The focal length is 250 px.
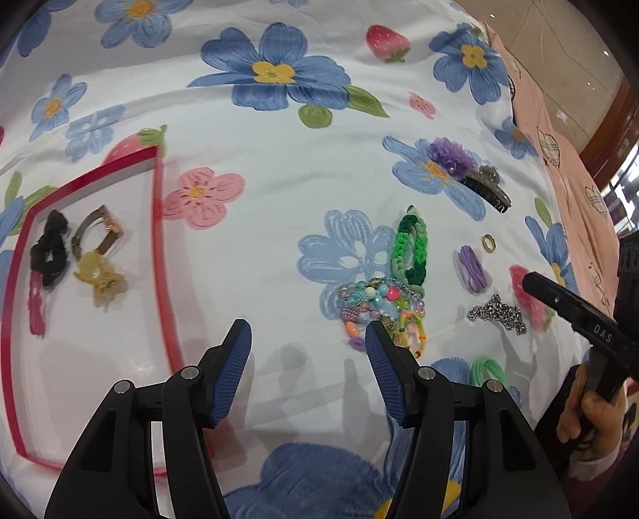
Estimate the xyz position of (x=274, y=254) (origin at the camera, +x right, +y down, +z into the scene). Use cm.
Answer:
(-2.5, -0.6, 18.8)

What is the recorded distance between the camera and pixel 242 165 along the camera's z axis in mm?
229

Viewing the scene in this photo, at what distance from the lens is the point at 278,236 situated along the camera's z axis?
7.73 inches

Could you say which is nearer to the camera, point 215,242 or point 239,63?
point 215,242

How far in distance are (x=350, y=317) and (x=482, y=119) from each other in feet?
2.023

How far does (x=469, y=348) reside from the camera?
173 mm

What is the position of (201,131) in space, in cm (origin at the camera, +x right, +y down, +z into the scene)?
(-12.6, -15.7, 24.4)

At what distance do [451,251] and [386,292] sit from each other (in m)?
0.099

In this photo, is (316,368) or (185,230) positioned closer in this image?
(316,368)

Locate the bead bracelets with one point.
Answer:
(381, 306)

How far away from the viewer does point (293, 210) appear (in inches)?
8.30

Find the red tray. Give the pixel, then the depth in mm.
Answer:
(157, 239), 161 mm

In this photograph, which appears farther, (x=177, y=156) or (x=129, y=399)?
(x=177, y=156)

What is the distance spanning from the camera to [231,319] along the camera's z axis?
158mm

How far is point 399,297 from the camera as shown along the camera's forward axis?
7.30 inches

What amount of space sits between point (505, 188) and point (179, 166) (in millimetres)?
564

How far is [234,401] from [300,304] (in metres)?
0.081

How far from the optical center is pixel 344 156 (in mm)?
259

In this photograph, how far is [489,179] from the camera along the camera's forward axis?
0.914 feet
